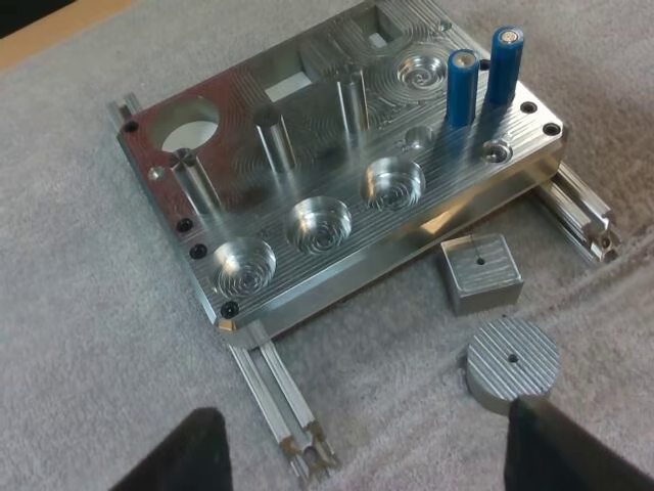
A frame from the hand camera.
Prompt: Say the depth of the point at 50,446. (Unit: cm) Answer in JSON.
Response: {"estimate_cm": 38.4}

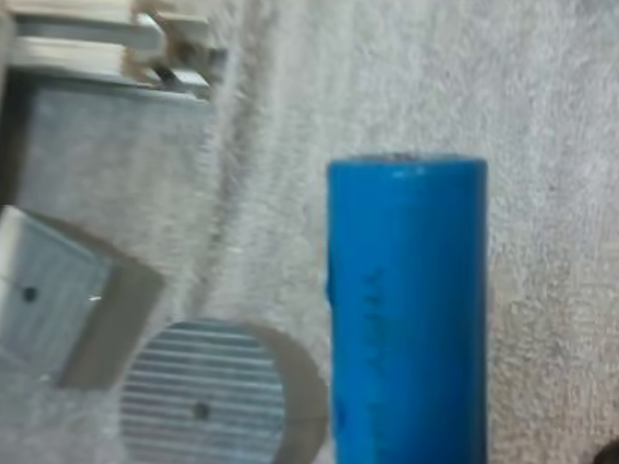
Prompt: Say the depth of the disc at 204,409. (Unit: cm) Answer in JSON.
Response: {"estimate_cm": 24.1}

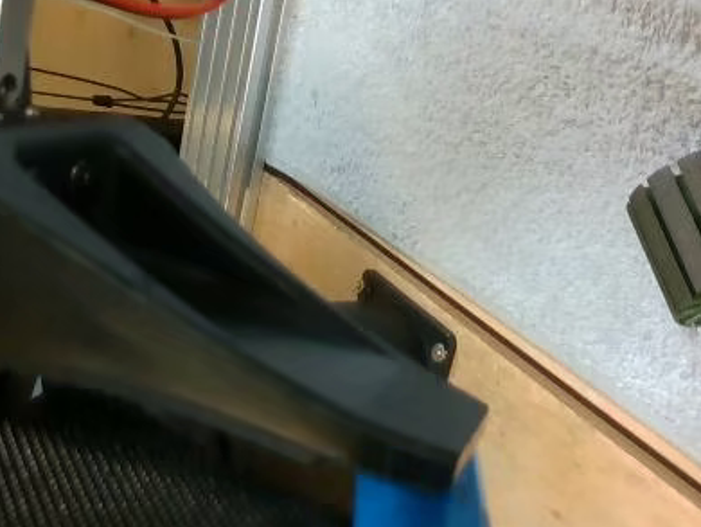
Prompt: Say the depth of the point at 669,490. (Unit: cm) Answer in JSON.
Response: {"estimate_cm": 36.9}

